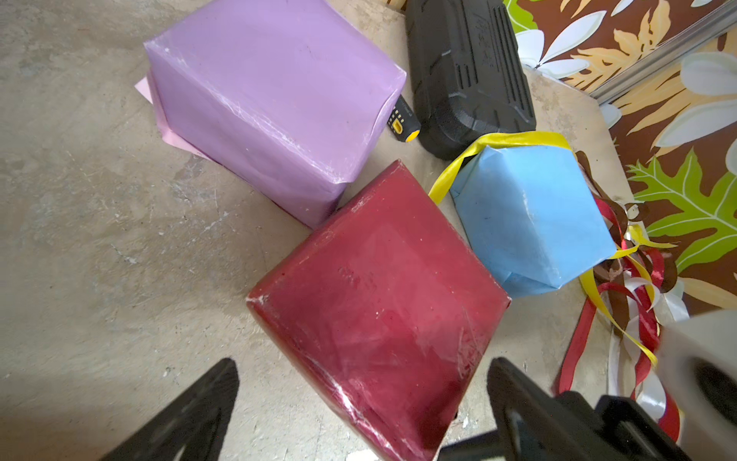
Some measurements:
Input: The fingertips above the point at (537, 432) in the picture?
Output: Yes
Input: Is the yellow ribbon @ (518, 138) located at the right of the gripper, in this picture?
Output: Yes
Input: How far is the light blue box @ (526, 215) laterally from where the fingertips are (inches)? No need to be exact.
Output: 6 inches to the right
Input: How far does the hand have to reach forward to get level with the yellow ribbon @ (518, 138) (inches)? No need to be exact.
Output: 9 inches
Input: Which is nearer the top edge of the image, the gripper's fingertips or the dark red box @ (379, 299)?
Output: The dark red box @ (379, 299)
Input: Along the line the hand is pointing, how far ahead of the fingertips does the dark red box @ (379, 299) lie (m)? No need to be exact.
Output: 0.06 meters
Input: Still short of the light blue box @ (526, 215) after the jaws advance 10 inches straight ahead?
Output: No
